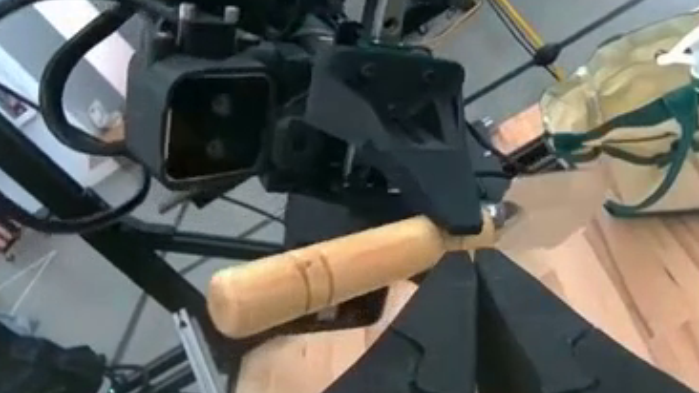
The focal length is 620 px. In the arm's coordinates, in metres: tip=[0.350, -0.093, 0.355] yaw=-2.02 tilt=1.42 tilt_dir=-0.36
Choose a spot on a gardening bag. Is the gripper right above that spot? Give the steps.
Gardening bag: at (677, 119)
Spot straight below the gripper: below the picture
Error right in the picture ≈ 0.096 m
Error up in the picture ≈ 0.352 m
Picture right, in the arm's axes = (cos(yaw), sin(yaw)) = (cos(-2.02), sin(-2.02)) = (-0.434, -0.901)
Picture up, in the arm's axes = (-sin(yaw), cos(yaw)) = (0.901, -0.434)
Move = error right × picture right + error up × picture up = 0.096 × (-0.434, -0.901) + 0.352 × (0.901, -0.434) = (0.275, -0.239) m
Target = tip + move = (0.350, -0.093) + (0.275, -0.239) = (0.625, -0.332) m
Distance to move = √(0.275² + (-0.239)²) = 0.364 m
Lined up (within 0.02 m)? 0.364 ≥ 0.02, so no
